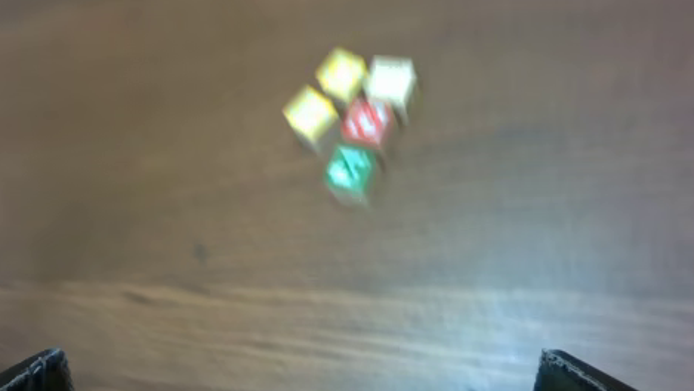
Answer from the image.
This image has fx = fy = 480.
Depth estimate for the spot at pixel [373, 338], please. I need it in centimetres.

31.5

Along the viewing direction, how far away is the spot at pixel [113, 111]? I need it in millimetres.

478

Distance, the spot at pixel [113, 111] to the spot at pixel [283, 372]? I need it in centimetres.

32.8

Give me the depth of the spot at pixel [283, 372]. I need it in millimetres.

321

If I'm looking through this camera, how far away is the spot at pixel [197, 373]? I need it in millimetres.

338

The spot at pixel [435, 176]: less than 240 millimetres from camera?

no

